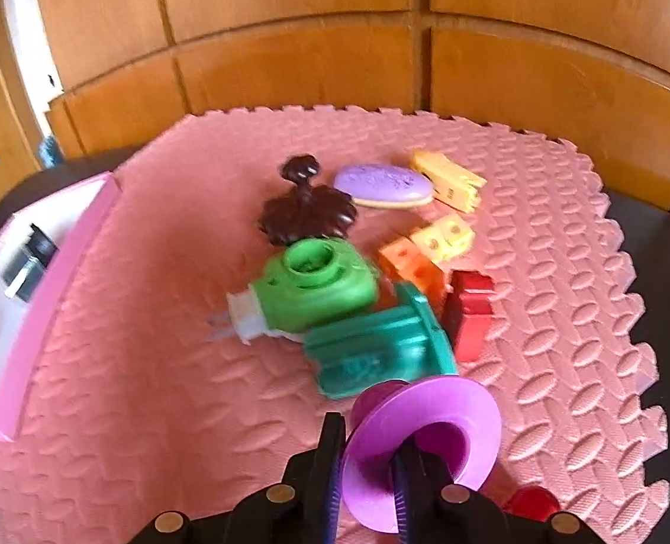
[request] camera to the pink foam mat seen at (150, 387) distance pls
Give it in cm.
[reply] Around 18.7 centimeters.
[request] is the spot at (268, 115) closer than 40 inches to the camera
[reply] Yes.
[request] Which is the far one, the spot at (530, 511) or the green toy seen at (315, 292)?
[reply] The green toy seen at (315, 292).
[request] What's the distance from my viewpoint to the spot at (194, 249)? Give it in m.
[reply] Around 0.271 meters.
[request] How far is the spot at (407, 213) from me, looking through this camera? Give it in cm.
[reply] Around 27.4 centimeters.
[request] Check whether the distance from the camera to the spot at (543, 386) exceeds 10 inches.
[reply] No.
